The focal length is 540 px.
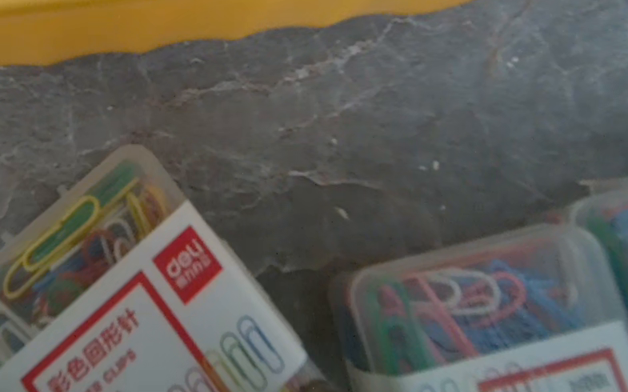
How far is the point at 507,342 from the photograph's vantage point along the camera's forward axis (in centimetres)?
12.9

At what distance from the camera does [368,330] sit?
0.392ft

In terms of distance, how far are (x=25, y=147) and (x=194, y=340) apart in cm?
5.9

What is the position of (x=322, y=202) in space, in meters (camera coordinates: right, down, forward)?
(0.001, 0.001, 0.145)

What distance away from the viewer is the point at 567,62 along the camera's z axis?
176 mm

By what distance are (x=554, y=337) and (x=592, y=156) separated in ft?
0.201

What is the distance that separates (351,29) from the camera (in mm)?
154

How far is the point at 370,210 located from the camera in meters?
0.150

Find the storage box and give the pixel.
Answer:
(36,15)

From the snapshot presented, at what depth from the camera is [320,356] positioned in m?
0.140

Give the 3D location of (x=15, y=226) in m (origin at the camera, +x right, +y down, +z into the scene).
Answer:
(-0.069, 0.008, 0.116)

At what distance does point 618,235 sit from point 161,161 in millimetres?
97

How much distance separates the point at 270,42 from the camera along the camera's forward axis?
14.5cm

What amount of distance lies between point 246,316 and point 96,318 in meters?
0.028

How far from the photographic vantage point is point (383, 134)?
153 mm
